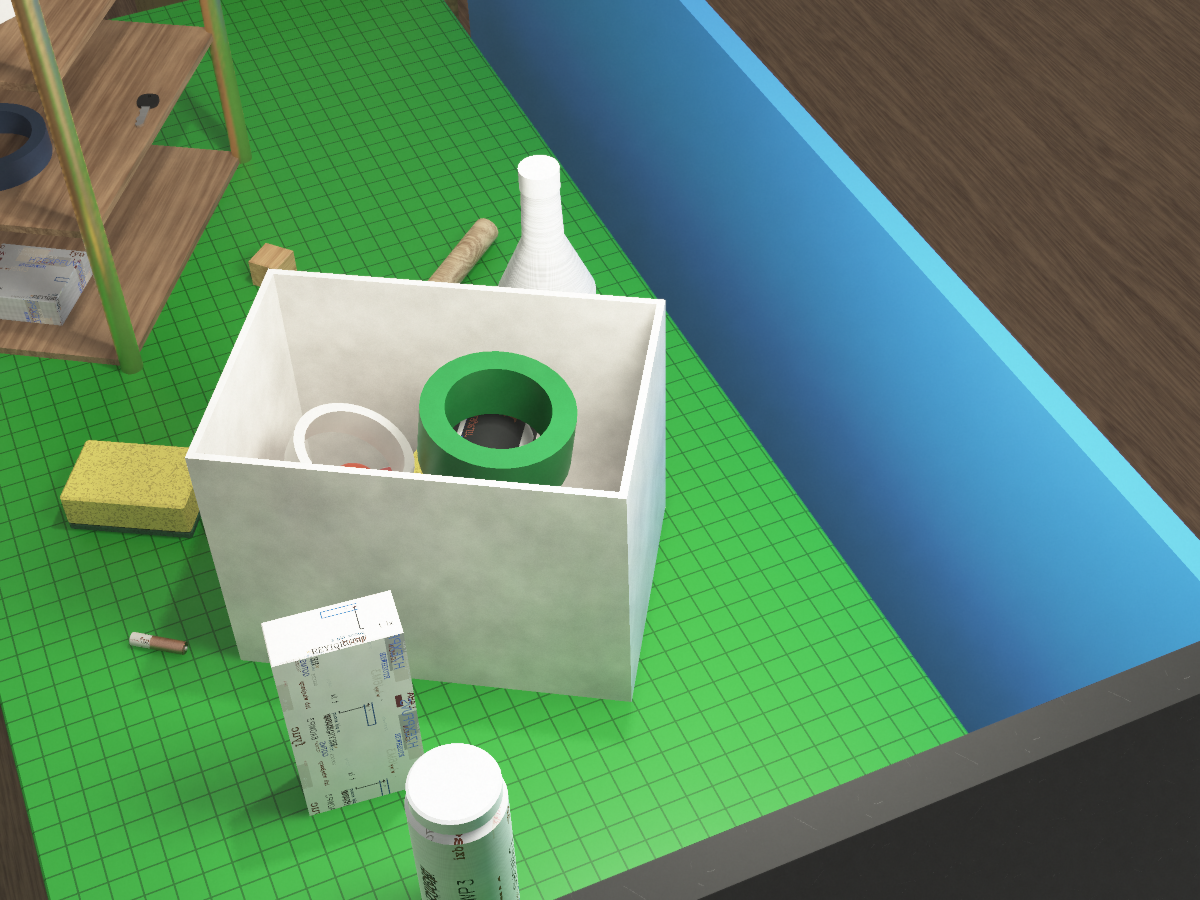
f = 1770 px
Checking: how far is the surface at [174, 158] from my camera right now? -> About 179 cm
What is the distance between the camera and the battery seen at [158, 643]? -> About 135 cm
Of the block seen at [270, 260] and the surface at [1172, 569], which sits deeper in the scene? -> The block seen at [270, 260]
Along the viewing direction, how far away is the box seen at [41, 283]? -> About 161 cm
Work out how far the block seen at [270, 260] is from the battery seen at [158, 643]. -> About 43 cm
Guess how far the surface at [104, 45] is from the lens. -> About 168 cm
